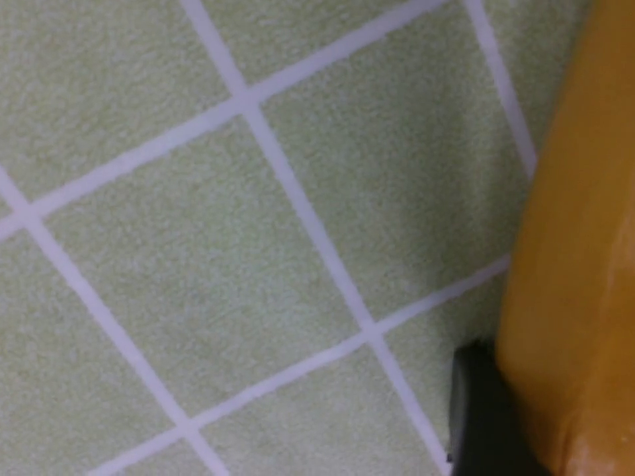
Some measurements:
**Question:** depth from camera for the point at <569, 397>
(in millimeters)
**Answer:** 82

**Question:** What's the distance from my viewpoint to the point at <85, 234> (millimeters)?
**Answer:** 100

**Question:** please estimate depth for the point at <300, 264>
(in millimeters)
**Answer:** 107

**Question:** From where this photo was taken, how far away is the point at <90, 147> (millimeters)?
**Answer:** 96

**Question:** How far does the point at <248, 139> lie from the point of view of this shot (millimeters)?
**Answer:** 99

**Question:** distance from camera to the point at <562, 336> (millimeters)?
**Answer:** 82

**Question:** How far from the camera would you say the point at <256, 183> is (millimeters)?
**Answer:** 102

